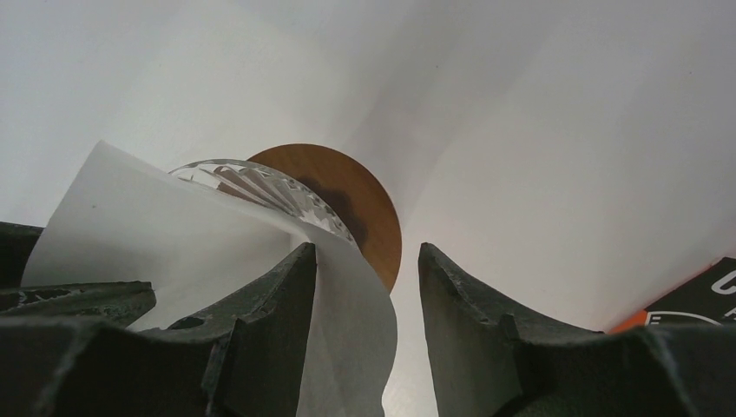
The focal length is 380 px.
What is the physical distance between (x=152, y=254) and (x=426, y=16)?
285 millimetres

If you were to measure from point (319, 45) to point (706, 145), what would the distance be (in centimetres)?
32.8

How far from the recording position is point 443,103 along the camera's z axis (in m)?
0.315

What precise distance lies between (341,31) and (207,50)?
122 mm

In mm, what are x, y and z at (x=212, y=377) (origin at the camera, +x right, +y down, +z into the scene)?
(-23, 24, 53)

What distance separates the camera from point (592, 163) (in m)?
0.306

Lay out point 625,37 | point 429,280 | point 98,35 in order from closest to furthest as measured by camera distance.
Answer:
point 429,280
point 625,37
point 98,35

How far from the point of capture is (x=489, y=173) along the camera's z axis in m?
0.314

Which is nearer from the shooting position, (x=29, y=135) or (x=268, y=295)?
(x=268, y=295)

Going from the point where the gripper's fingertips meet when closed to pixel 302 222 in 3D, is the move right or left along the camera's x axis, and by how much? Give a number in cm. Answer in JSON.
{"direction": "left", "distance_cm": 2.2}

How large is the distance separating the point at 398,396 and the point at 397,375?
0.062ft

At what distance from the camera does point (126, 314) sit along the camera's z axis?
124 millimetres

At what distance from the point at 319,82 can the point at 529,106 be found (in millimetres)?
178

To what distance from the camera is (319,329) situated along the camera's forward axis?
0.455ft

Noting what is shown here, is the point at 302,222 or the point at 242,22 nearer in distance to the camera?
the point at 302,222

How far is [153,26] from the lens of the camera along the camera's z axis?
33.5 cm

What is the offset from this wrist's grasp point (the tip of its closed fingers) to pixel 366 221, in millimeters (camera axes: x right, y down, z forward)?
(-1, -11, 31)

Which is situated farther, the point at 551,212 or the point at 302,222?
the point at 551,212

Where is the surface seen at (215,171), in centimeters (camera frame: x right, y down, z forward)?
(-5.0, -1.2, 12.0)

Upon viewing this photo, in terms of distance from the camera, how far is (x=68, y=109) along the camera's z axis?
346 millimetres

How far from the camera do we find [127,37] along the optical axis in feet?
1.107

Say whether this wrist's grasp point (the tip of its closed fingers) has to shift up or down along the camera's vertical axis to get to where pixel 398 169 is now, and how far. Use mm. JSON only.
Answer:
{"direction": "up", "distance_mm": 50}

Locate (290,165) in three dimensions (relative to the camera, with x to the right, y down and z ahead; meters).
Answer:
(-0.039, -0.021, 0.182)

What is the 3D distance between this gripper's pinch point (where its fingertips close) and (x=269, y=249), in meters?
0.038

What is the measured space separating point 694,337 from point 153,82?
400 millimetres

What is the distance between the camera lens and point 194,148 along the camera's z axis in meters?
0.336

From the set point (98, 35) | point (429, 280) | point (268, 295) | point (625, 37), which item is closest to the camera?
point (268, 295)
